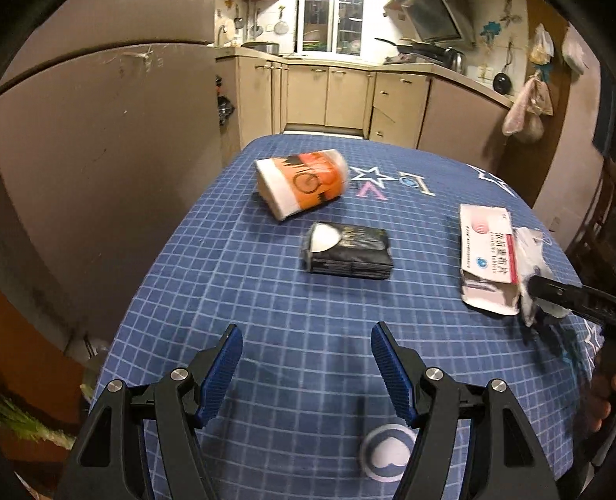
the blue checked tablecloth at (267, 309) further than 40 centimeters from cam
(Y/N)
N

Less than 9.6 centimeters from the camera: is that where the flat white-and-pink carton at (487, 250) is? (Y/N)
N

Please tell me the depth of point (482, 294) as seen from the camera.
Looks like 16.2 centimeters.

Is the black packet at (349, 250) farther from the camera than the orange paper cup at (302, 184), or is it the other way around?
My answer is the orange paper cup.

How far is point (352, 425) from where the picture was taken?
It's roughly 10.4 centimeters from the lens.

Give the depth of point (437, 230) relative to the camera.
Around 23.5 centimeters.

